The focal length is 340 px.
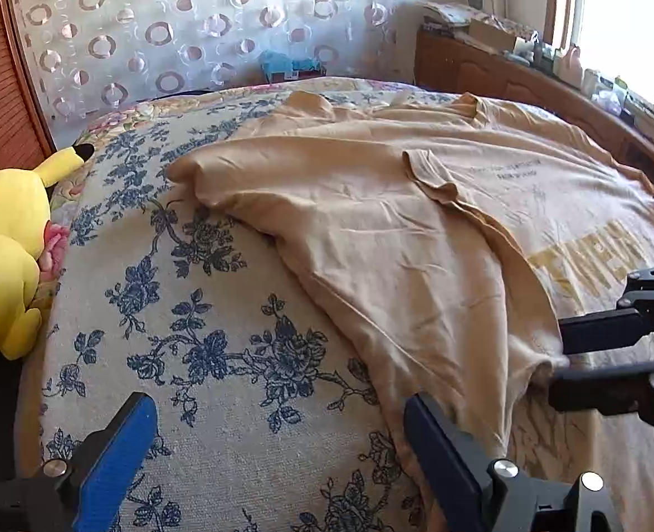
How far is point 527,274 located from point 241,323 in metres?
0.14

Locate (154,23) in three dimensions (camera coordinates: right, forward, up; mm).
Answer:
(-797, 1268, 1277)

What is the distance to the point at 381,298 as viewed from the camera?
13.9 cm

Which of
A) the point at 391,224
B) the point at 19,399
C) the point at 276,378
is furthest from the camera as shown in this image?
the point at 19,399

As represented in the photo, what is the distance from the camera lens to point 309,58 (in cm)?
171.6

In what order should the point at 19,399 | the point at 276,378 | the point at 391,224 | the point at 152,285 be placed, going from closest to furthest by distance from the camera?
1. the point at 276,378
2. the point at 152,285
3. the point at 391,224
4. the point at 19,399

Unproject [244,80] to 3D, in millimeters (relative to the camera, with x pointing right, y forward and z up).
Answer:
(-418, 1683, 1049)

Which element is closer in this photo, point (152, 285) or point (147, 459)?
point (147, 459)

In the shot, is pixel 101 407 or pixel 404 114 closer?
pixel 101 407

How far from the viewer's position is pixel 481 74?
4.870 feet

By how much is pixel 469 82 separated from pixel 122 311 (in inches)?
78.38

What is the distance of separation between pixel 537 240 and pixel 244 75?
1.89 metres

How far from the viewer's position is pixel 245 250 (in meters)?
0.17

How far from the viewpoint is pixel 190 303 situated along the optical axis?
5.52 inches

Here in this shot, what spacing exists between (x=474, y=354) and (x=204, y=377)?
103mm

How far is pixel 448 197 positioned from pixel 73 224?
0.760ft

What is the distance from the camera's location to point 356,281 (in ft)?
0.47

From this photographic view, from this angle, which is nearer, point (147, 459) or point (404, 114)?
point (147, 459)

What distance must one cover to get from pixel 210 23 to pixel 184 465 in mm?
1945

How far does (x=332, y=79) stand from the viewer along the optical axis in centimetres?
125.1

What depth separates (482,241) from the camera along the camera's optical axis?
0.17 m

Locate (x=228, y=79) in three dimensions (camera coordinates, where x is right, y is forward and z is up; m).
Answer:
(-0.500, 1.648, 1.046)

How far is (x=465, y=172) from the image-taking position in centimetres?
23.4
